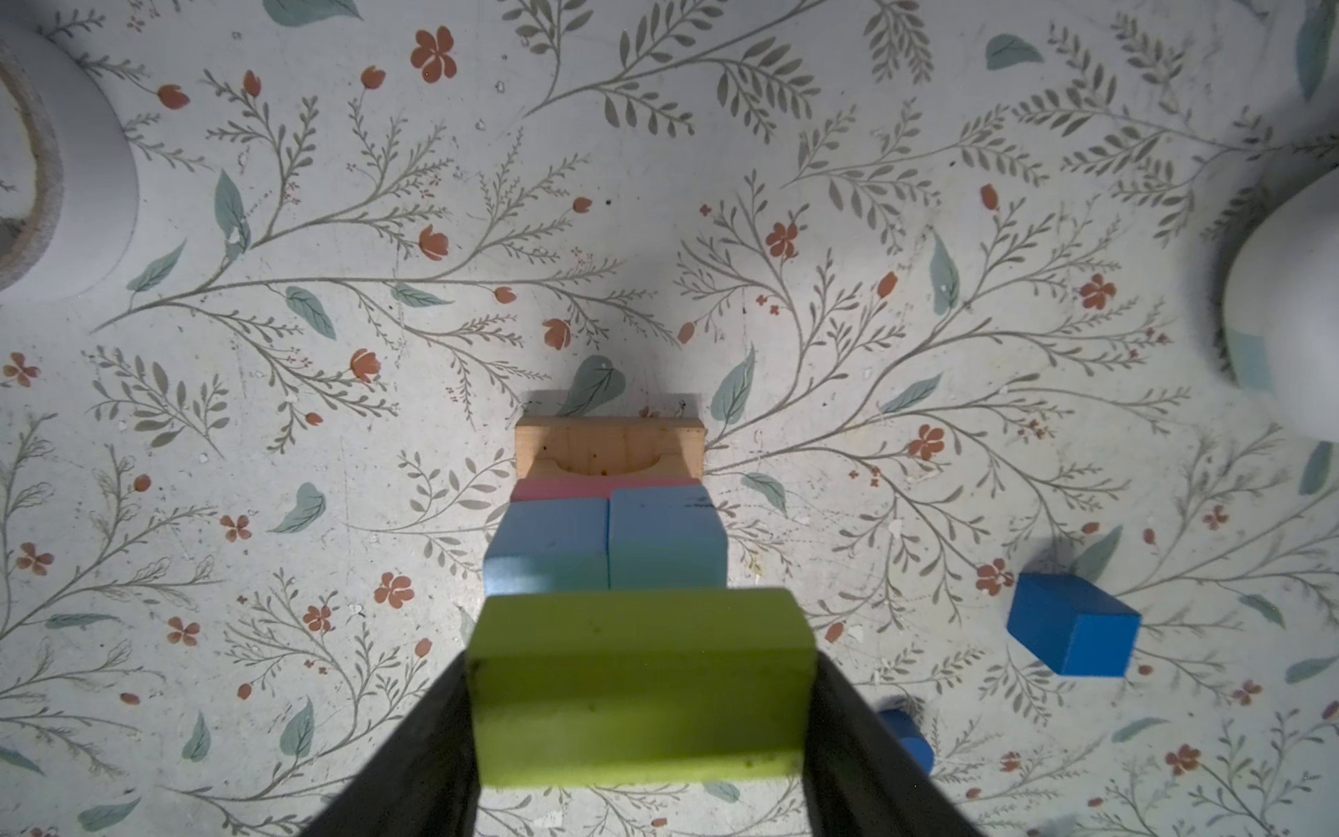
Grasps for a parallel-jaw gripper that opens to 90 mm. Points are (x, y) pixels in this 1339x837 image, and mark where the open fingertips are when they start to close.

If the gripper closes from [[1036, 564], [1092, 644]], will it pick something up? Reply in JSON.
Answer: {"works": true}

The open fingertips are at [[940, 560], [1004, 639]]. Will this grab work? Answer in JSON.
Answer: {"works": false, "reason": "finger_hits_object"}

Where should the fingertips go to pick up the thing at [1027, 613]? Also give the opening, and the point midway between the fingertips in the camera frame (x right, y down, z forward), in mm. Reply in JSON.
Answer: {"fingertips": [[1042, 670], [1061, 552]], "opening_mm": 59, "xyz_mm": [192, 91, 222]}

